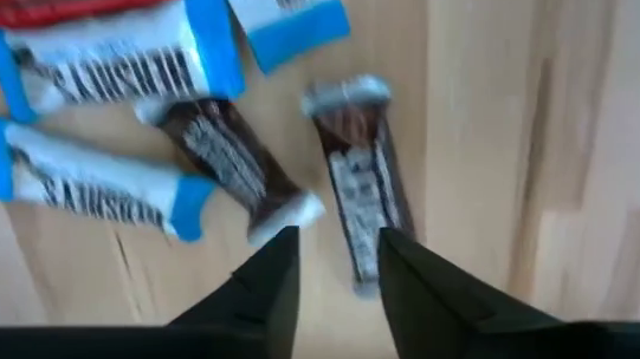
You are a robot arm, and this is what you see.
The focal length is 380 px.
1. Which is the more faraway one, the spot at (325,61) or the spot at (320,266)?
The spot at (320,266)
2. Which is the more faraway one, the spot at (524,21) or the spot at (628,307)?
The spot at (628,307)
3. Can you tell if the black-and-silver bar near (363,203) is more than 28cm away from the camera?
No
